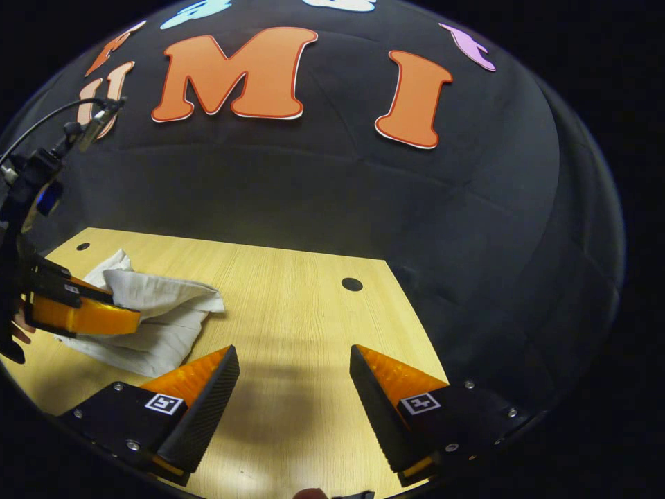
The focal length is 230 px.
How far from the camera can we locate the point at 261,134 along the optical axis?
0.280 m

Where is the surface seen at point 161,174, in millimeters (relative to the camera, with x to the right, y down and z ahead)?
(-306, -164, 296)

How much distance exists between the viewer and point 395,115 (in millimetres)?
274

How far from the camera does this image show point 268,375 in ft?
0.623

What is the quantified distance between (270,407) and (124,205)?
1.750 feet

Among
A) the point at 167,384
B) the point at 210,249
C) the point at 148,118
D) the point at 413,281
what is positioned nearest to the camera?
the point at 167,384

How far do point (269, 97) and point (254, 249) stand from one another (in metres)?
0.321

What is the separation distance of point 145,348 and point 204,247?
0.293 metres

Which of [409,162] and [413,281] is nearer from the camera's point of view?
[409,162]

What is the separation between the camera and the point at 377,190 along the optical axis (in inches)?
14.60

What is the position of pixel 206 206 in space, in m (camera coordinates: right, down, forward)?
(-0.232, -0.094, 0.360)

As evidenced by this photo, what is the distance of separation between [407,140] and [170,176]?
0.417 metres

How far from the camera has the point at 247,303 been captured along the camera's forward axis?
0.926ft

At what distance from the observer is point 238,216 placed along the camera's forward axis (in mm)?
384

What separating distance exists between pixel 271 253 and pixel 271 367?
268 millimetres

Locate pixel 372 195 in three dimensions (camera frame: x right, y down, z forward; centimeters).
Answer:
(7.2, -10.6, 37.7)

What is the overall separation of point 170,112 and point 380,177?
373mm

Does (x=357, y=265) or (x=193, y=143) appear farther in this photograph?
(x=357, y=265)

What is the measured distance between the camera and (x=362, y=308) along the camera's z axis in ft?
1.069

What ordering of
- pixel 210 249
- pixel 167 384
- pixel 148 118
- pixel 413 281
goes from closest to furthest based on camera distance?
pixel 167 384 → pixel 148 118 → pixel 210 249 → pixel 413 281

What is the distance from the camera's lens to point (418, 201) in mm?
391

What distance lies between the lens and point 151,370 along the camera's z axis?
12.7 centimetres

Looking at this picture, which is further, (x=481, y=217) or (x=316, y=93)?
(x=481, y=217)
